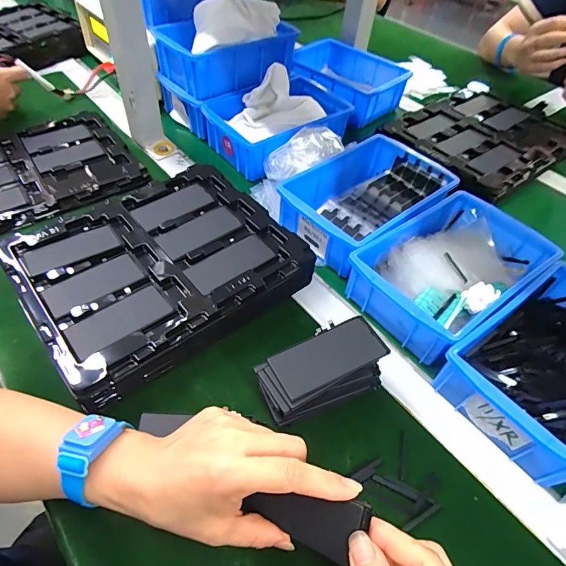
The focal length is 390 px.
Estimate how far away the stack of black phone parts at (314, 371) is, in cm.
35.3
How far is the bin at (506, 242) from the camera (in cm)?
43.2
